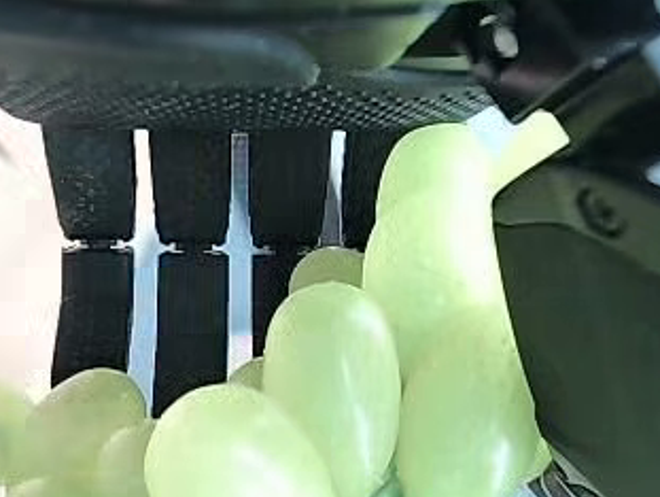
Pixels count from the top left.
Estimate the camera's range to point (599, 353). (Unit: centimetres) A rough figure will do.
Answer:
Approx. 7 cm.
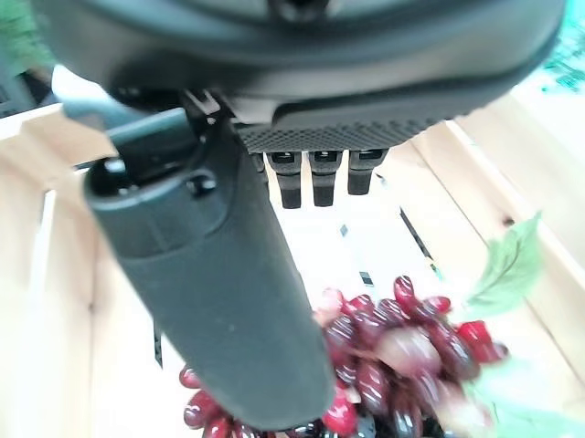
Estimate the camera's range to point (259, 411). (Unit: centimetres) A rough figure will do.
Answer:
Approx. 9 cm.
